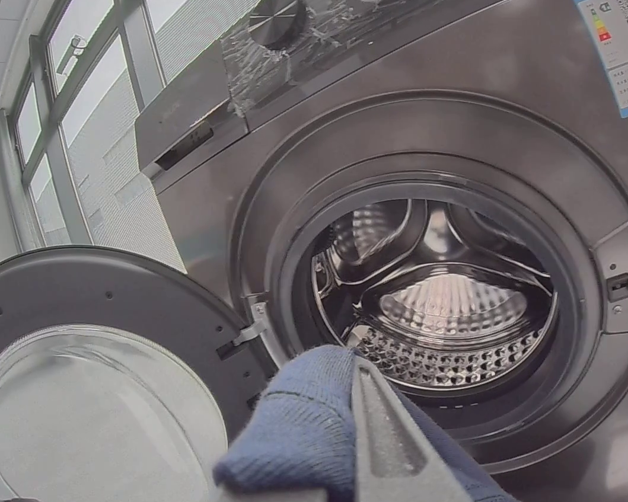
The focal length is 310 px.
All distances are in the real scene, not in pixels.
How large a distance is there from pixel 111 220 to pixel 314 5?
2.249m

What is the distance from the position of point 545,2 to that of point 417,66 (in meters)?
0.111

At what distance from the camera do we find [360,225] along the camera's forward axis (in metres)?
0.620

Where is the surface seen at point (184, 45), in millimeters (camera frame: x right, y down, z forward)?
(-652, -965, 1219)

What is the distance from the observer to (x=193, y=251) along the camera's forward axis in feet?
1.358

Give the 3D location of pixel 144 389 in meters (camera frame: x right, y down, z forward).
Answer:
(-0.166, 0.142, 0.279)

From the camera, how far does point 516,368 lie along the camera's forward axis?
32.6cm

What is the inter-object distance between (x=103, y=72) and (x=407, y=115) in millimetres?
2198

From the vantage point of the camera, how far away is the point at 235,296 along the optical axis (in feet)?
1.328

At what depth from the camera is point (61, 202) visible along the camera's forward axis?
2117mm

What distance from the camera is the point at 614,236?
18.0cm

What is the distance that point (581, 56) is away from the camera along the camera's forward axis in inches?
5.54

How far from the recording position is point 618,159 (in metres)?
0.156

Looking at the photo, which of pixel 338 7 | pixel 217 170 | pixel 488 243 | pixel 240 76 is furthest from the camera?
pixel 488 243

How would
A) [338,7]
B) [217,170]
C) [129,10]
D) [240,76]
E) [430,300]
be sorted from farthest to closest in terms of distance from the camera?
1. [129,10]
2. [430,300]
3. [217,170]
4. [240,76]
5. [338,7]

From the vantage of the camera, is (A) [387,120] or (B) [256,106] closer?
(A) [387,120]

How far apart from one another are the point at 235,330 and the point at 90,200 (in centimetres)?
241.0

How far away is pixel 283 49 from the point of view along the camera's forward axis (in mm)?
239

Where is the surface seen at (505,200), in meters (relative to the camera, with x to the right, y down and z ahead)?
(0.151, -0.036, 0.214)

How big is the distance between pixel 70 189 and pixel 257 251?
2706mm

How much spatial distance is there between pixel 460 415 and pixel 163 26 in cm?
187.6

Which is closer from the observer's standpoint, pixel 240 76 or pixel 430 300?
pixel 240 76

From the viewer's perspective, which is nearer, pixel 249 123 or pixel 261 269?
pixel 249 123
